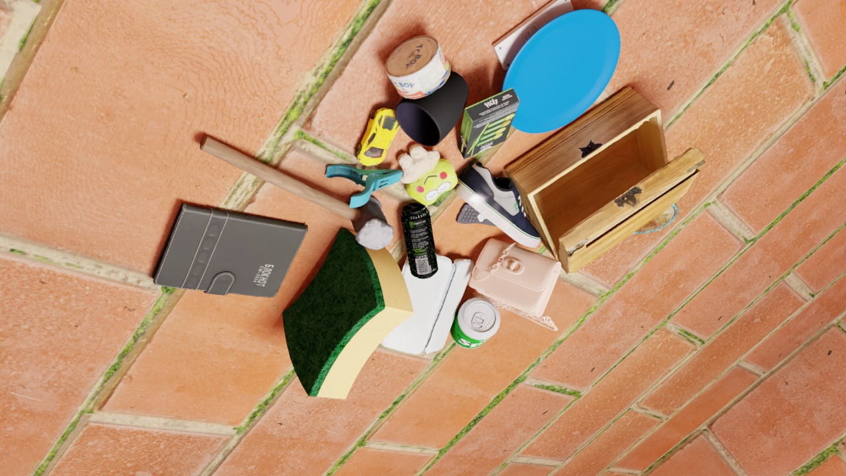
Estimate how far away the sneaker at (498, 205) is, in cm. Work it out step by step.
Opposite edges: (460, 208), (540, 238)
Real size across the view ~ 15.7 cm
Size in the image = sqrt((540 - 460)**2 + (238 - 208)**2) = 85 px
Focal length ~ 610 px
Distance = focal length * real size / size in the image = 610 * 15.7 / 85 = 112.7 cm
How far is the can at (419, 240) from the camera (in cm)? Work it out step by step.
Opposite edges: (412, 202), (425, 278)
Real size across the view ~ 13.8 cm
Size in the image = sqrt((425 - 412)**2 + (278 - 202)**2) = 77 px
Distance = focal length * real size / size in the image = 610 * 13.8 / 77 = 109.3 cm
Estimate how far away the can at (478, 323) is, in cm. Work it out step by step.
Opposite edges: (474, 297), (474, 348)
Real size across the view ~ 10.9 cm
Size in the image = 348 - 297 = 51 px
Distance = focal length * real size / size in the image = 610 * 10.9 / 51 = 130.4 cm
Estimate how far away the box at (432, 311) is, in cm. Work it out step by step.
Opposite edges: (441, 255), (413, 354)
Real size across the view ~ 20.4 cm
Size in the image = sqrt((441 - 413)**2 + (354 - 255)**2) = 103 px
Distance = focal length * real size / size in the image = 610 * 20.4 / 103 = 120.8 cm
